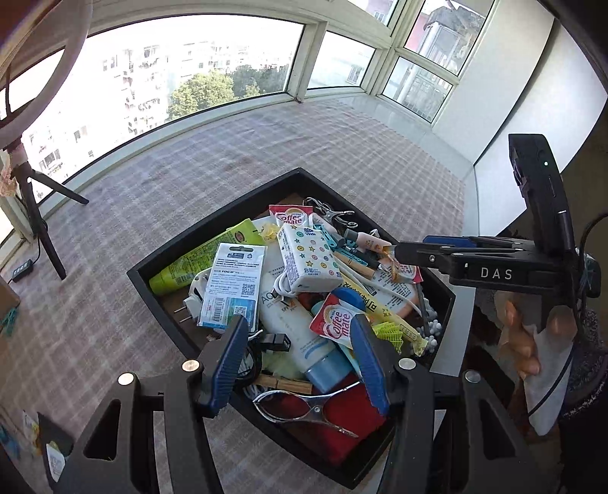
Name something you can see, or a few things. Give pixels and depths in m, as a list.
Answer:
- black tray (213, 231): 0.293 m

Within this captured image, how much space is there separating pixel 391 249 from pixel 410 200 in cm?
26.9

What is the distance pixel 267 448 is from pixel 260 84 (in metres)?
0.850

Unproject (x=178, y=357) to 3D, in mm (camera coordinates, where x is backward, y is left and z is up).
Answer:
(-225, 141, -115)

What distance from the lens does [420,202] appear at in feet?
1.715

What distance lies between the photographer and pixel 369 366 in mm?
84

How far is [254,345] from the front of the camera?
0.205 m

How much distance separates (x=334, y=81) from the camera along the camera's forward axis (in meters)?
0.857

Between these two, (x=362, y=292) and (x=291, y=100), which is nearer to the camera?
(x=362, y=292)

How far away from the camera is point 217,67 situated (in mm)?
419

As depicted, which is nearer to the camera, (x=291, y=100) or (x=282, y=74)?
(x=282, y=74)

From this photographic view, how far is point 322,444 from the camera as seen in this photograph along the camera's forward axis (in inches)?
7.22

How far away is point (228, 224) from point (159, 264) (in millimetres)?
111

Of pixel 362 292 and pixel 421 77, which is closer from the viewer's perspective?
pixel 362 292

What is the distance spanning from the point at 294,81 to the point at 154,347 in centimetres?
84.5

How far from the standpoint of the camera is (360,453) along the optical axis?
183 millimetres

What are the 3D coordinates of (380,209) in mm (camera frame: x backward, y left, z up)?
(-457, -165, 101)

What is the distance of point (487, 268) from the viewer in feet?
0.335
